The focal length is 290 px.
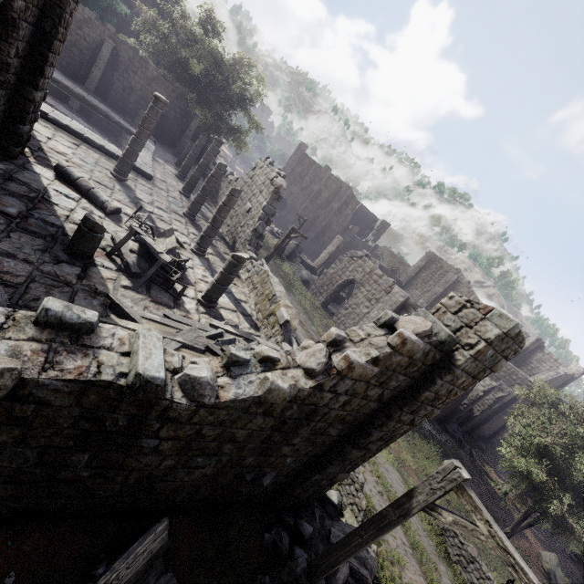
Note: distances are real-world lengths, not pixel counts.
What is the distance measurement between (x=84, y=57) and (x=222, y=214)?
21694 mm

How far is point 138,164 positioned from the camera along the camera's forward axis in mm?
15461

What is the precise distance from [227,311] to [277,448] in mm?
5818

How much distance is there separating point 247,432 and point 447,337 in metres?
3.99

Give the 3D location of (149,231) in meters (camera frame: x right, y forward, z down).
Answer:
(-5.34, 10.91, -2.27)

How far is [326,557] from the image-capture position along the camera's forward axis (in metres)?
5.34

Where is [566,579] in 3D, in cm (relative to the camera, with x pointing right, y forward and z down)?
(1695, 1805, 1779)

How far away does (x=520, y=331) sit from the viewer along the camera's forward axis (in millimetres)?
5605

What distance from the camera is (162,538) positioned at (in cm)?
451

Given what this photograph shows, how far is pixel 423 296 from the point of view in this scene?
41125mm

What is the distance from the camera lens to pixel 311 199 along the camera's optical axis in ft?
154

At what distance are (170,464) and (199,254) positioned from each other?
930cm

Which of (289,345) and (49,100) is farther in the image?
(49,100)

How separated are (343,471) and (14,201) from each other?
1097cm

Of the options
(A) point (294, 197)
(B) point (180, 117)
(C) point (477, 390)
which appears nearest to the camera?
(C) point (477, 390)

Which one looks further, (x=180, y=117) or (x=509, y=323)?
(x=180, y=117)

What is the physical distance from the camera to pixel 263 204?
15125 millimetres

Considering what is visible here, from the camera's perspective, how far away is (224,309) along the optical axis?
420 inches

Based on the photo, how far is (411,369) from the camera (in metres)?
5.70

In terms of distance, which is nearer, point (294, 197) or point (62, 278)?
point (62, 278)

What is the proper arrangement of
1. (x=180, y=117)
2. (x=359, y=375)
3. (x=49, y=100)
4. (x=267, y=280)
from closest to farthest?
(x=359, y=375) < (x=267, y=280) < (x=49, y=100) < (x=180, y=117)

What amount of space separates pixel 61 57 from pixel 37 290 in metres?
26.1

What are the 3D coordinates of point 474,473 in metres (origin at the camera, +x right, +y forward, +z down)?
(13.18, 21.14, 13.11)
